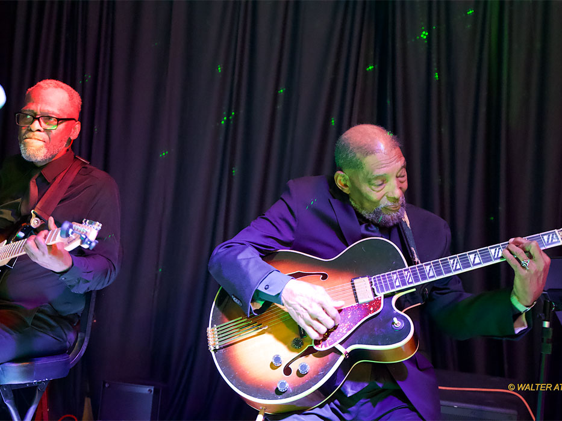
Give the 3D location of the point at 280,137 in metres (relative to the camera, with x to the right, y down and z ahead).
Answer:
(0.00, -0.51, 3.54)

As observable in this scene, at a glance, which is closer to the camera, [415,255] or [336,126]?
[415,255]

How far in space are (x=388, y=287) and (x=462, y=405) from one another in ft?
2.53

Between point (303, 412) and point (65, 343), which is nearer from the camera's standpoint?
point (303, 412)

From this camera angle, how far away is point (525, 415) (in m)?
2.44

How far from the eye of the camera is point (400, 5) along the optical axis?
132 inches

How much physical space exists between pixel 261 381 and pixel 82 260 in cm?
110

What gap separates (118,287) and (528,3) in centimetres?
333

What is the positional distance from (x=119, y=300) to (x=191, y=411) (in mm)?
917

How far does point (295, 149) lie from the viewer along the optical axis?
3.48m

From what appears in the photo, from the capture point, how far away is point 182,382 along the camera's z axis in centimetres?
343

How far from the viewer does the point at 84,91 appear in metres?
3.72

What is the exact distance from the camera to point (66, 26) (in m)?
3.77

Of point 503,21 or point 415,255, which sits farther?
point 503,21

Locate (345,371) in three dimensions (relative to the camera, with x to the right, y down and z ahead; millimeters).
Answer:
(270, 678, 2108)

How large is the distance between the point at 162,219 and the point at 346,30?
72.4 inches

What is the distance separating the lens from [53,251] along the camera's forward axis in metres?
2.28

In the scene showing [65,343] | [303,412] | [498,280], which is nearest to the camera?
[303,412]

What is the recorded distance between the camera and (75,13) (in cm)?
377

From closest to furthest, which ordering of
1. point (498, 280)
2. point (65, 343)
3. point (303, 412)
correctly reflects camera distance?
point (303, 412) → point (65, 343) → point (498, 280)

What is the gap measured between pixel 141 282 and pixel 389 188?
1991mm

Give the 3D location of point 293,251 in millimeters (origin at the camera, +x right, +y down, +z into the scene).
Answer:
(58, 197, 2400)

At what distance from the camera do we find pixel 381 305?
2126 millimetres
